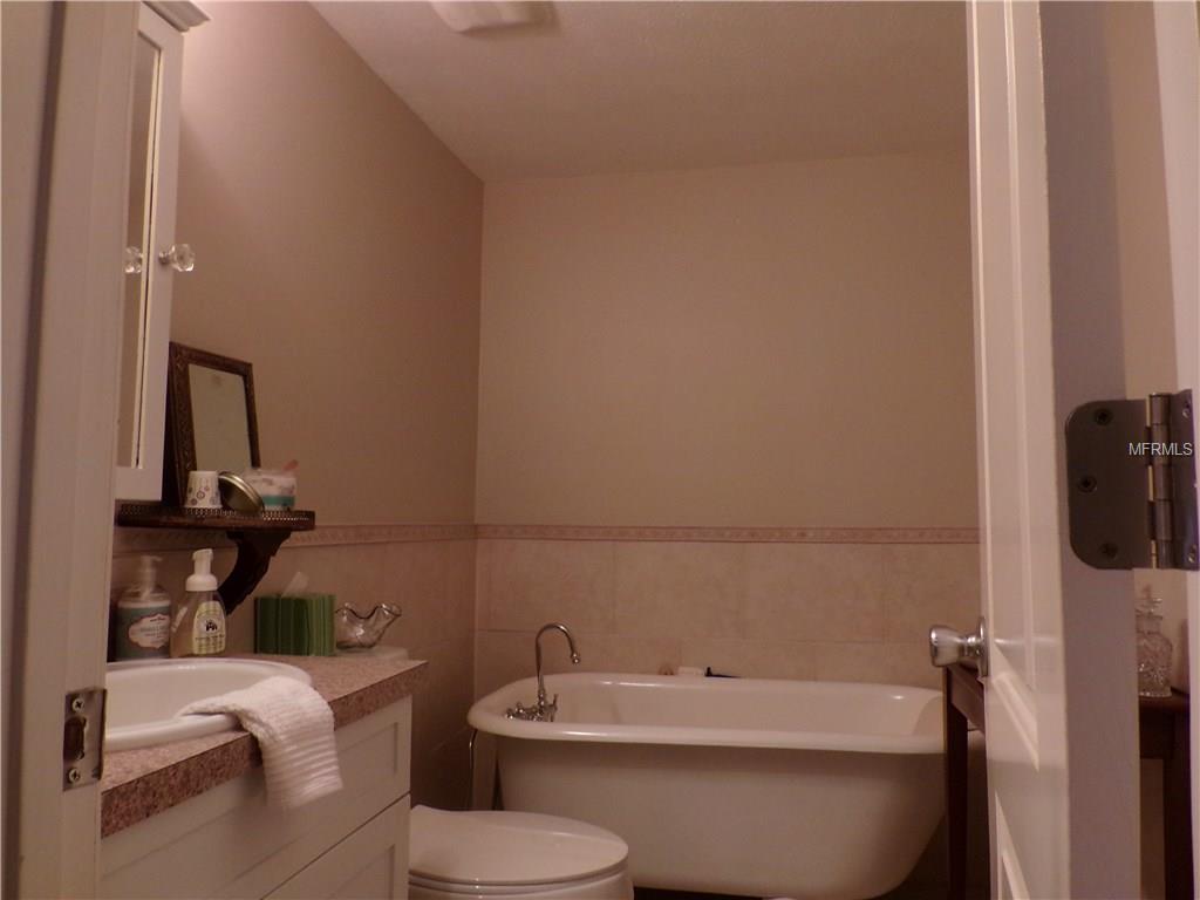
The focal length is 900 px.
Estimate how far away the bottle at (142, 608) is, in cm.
136.7
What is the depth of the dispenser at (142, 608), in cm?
136.7
